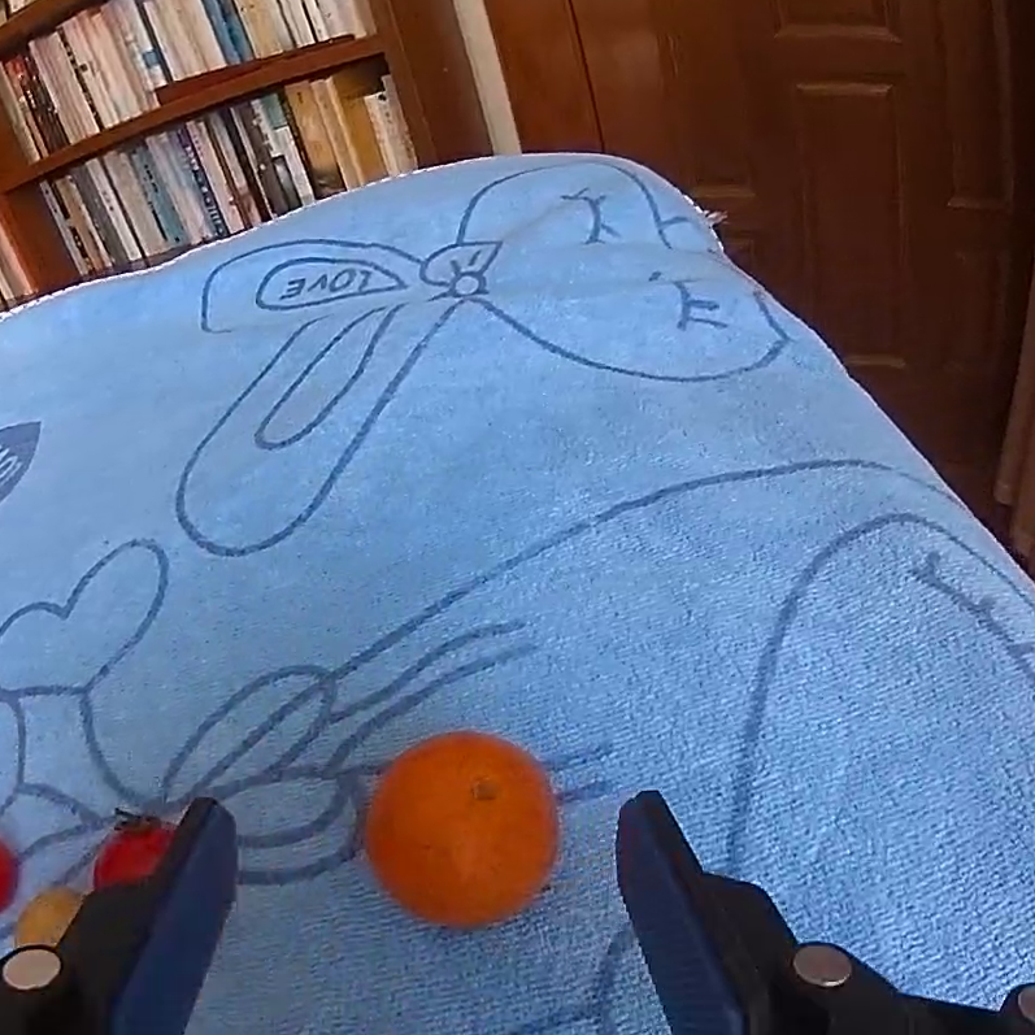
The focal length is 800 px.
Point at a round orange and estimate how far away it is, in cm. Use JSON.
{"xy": [459, 835], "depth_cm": 14.4}
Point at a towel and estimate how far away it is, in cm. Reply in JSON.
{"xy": [394, 465], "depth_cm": 26.6}
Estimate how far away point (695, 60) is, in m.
0.91
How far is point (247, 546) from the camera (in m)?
0.26
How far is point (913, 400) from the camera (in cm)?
112.7
